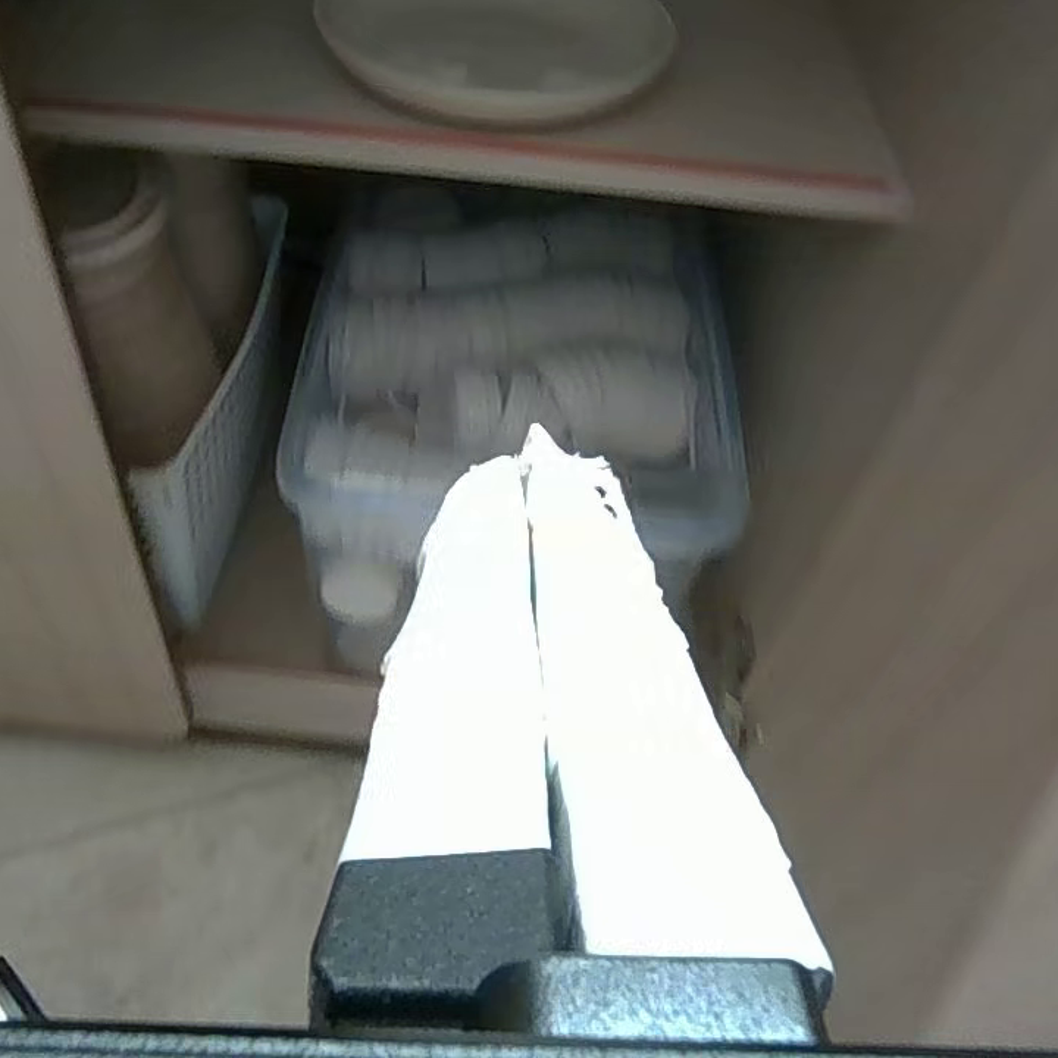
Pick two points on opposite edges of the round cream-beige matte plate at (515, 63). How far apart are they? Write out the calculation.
Physical span ~ 17.9 cm
Edges: (341, 63), (667, 63)
Span in pixels = 667 - 341 = 326 px
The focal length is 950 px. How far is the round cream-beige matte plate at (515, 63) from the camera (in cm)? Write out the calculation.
Distance from the camera = focal length * physical span / span in pixels = 950 * 17.9 / 326 = 52.2 cm
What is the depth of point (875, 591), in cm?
47.8
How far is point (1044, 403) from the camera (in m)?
0.352
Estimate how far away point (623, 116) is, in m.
0.508
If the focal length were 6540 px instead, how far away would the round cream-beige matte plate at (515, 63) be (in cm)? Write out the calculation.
Distance from the camera = focal length * physical span / span in pixels = 6540 * 17.9 / 326 = 359.1 cm
